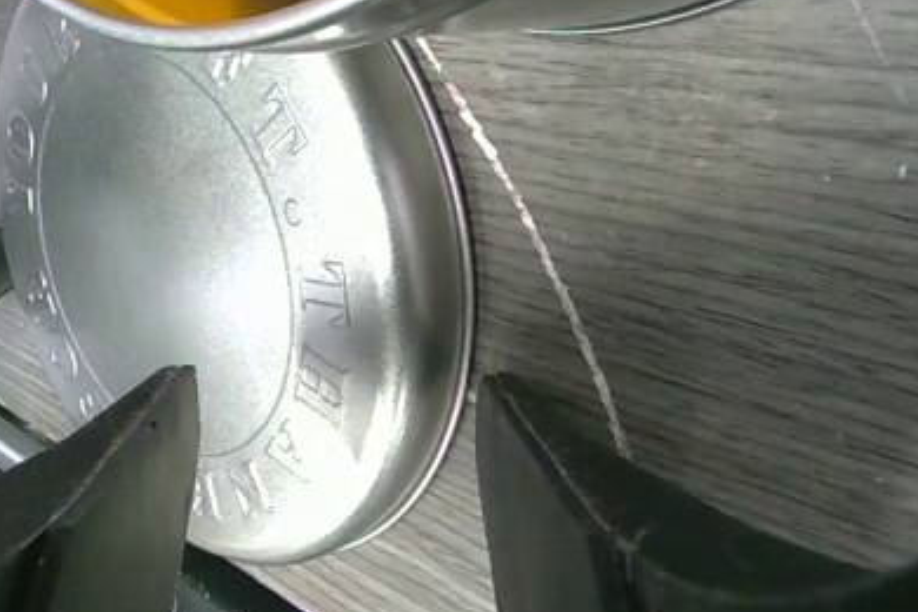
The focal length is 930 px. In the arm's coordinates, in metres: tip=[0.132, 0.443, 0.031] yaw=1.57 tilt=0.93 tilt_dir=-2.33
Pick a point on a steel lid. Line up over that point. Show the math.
Steel lid: pixel (245, 217)
Going straight down, the gripper lands at: (364, 380)
Error right in the picture: about -0.027 m
Error up in the picture: about 0.024 m
Picture right, in the arm's axes = (cos(yaw), sin(yaw)) = (cos(1.57), sin(1.57)) = (0.001, 1.000)
Picture up, in the arm's axes = (-sin(yaw), cos(yaw)) = (-1.000, 0.001)
Move = error right * picture right + error up * picture up = -0.027 * (0.001, 1.000) + 0.024 * (-1.000, 0.001) = (-0.024, -0.027) m
Goal = tip + move = (0.132, 0.443) + (-0.024, -0.027) = (0.108, 0.416) m
Length of the move = sqrt((-0.024)^2 + (-0.027)^2) = 0.036 m
Lined up before the move (within 0.02 m)? 0.036 >= 0.02, so no
